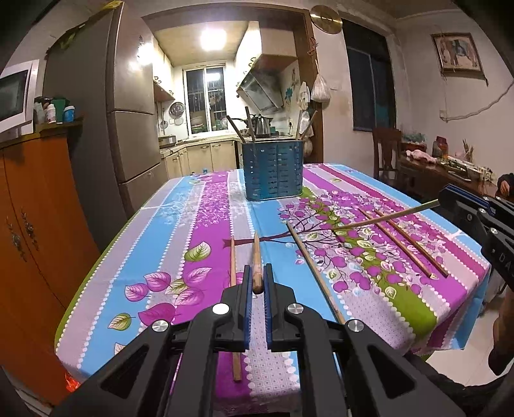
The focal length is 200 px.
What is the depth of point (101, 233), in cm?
82.2
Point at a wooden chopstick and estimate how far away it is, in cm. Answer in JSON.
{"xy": [338, 314], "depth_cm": 17.8}
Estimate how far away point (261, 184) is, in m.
0.47
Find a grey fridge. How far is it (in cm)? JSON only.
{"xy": [116, 136], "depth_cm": 67.1}
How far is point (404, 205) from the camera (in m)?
0.41
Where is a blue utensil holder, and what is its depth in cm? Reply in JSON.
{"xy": [272, 164], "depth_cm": 44.7}
